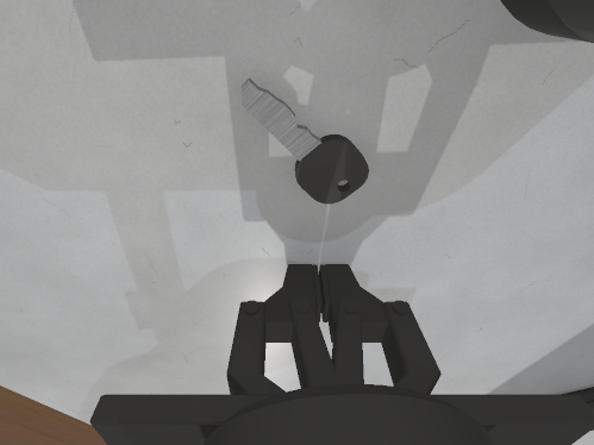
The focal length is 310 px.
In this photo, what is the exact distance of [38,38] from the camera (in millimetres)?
64

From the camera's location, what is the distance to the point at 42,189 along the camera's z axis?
88 mm

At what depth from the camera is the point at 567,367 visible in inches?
6.80

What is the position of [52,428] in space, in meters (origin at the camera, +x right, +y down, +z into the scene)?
(-1.561, 1.314, 1.963)

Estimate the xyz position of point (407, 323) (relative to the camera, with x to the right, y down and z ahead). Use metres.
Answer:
(0.032, 0.029, 0.092)

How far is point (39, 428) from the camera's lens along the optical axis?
1955mm

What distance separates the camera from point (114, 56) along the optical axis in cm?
6.8

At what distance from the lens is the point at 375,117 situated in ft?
0.265

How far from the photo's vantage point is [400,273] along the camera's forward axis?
0.393ft

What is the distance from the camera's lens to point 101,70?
6.9 centimetres

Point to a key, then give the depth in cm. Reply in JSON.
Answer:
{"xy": [308, 149], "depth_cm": 8.2}
